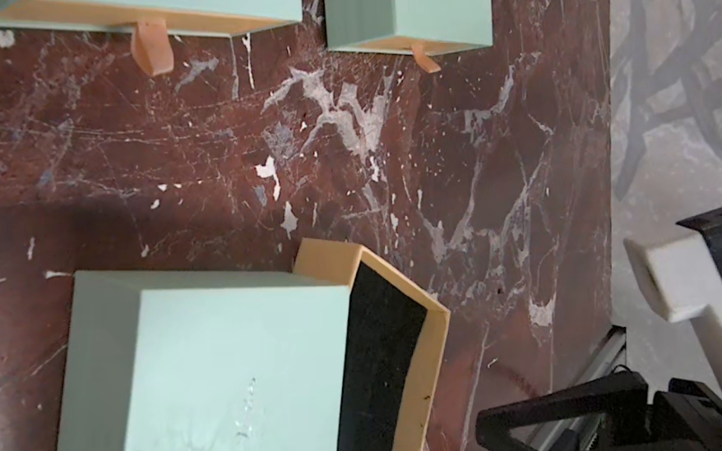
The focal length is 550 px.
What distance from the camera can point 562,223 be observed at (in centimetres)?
53.0

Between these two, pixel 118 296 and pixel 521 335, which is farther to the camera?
pixel 521 335

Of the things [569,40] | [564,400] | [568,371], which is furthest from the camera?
[568,371]

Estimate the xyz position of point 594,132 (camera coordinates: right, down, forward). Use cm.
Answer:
(22.5, -8.9, 60.0)

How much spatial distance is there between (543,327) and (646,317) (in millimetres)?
282

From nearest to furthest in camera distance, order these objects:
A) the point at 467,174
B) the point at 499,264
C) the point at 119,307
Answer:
the point at 119,307 < the point at 467,174 < the point at 499,264

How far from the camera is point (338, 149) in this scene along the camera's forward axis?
0.256 m

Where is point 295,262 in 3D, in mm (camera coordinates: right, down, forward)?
(-29, 14, 233)

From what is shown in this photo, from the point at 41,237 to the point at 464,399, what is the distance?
30.0 centimetres

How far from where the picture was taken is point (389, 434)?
27.3 centimetres

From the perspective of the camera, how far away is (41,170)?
0.142 m

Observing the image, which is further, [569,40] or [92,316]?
[569,40]

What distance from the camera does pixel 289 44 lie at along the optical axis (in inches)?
8.80

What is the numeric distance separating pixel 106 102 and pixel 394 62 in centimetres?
16.9

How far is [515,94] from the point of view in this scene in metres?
0.426

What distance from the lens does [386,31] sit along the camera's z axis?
0.223m

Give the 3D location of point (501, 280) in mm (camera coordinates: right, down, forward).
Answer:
(95, 35, 423)

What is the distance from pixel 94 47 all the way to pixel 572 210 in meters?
0.487

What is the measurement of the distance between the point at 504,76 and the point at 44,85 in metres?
0.333

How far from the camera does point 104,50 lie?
15.5 centimetres

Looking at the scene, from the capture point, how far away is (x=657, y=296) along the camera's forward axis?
0.237m

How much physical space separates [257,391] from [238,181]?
74mm

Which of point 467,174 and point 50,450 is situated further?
point 467,174
